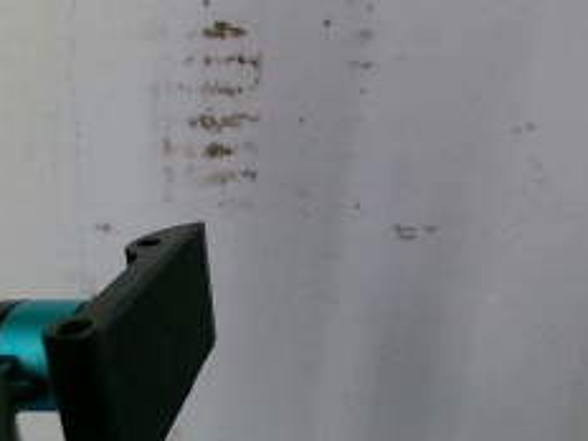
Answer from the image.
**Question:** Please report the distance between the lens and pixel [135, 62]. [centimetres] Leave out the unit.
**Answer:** 22.8

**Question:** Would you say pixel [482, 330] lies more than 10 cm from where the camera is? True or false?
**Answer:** true

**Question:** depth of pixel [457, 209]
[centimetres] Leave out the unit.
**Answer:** 20.5

